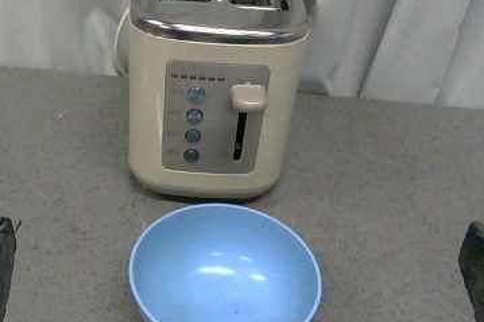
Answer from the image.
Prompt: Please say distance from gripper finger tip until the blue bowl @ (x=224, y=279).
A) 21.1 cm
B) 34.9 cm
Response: B) 34.9 cm

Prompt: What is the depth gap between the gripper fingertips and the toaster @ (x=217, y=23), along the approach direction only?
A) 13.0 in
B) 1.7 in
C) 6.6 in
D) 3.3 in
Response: A) 13.0 in

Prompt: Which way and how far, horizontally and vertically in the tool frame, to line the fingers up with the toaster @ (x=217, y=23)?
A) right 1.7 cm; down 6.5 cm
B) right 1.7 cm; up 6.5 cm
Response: A) right 1.7 cm; down 6.5 cm

